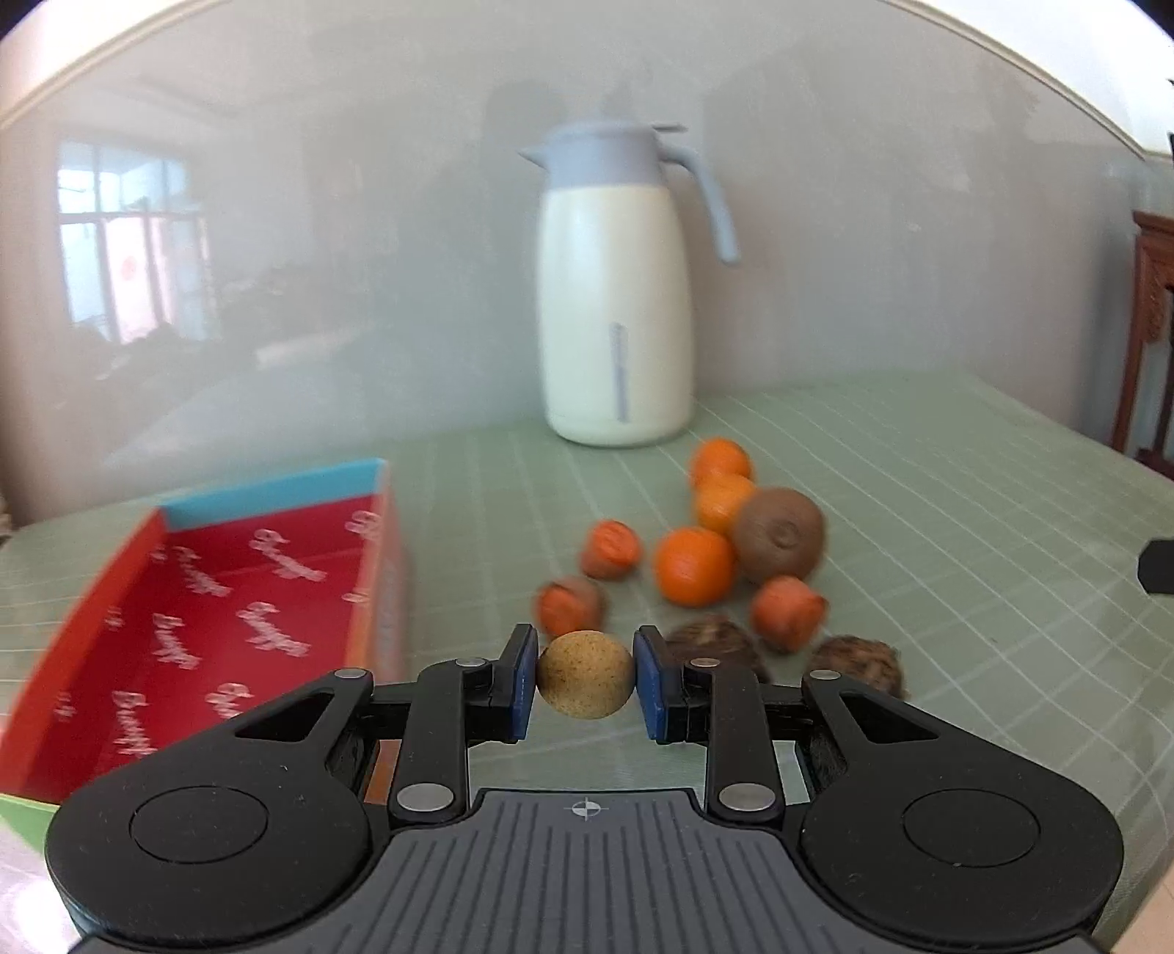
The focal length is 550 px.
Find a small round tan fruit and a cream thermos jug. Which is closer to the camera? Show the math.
Small round tan fruit: pixel (585, 671), depth ≈ 12.1 cm
Cream thermos jug: pixel (613, 269), depth ≈ 38.3 cm
Depths: 12.1 < 38.3
Closer to the camera: small round tan fruit
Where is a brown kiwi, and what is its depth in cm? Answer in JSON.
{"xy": [776, 534], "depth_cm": 23.2}
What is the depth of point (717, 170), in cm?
47.1
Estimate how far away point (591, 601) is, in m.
0.234
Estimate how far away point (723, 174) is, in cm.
47.3
